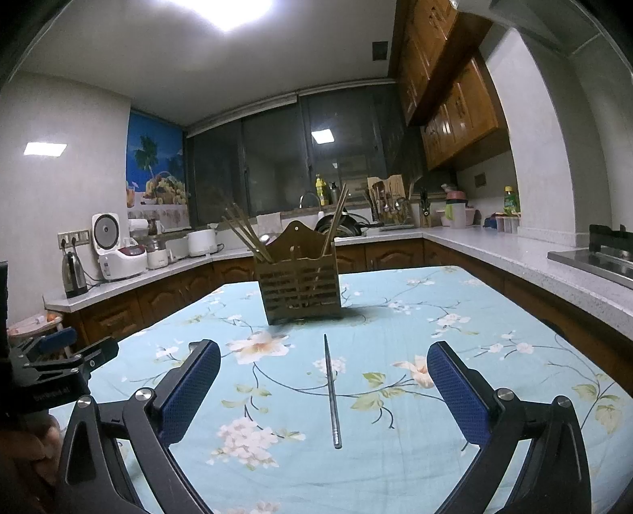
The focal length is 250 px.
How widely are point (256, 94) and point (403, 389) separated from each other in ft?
8.375

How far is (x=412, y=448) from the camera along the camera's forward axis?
138 mm

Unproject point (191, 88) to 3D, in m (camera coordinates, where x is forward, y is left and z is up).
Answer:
(1.579, 1.077, 1.475)

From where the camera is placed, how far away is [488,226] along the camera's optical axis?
4.056 feet

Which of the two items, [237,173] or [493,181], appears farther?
[237,173]

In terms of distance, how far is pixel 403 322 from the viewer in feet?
1.221

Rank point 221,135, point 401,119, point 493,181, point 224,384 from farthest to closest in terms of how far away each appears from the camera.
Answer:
1. point 221,135
2. point 401,119
3. point 493,181
4. point 224,384

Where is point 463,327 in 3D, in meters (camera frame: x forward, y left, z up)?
(0.309, -0.215, -0.101)

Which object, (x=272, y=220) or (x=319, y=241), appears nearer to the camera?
(x=319, y=241)

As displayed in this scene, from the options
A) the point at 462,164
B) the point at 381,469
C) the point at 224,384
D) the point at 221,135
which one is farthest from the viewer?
the point at 221,135

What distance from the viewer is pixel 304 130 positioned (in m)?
2.109

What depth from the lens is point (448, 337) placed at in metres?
0.292

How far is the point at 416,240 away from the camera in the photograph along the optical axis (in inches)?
54.94

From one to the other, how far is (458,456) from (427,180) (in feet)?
7.124

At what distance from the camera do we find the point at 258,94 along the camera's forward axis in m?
1.991

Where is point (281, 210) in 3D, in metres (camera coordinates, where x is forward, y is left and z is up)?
(2.235, 0.324, 0.426)

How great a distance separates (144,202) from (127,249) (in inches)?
33.60

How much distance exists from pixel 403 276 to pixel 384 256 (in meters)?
0.829

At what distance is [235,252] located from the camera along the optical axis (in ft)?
5.625

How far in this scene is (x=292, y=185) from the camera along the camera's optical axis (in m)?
2.194

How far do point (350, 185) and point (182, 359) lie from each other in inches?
78.34

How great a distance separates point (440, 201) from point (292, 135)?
1440 millimetres

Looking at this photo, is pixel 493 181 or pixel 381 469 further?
pixel 493 181
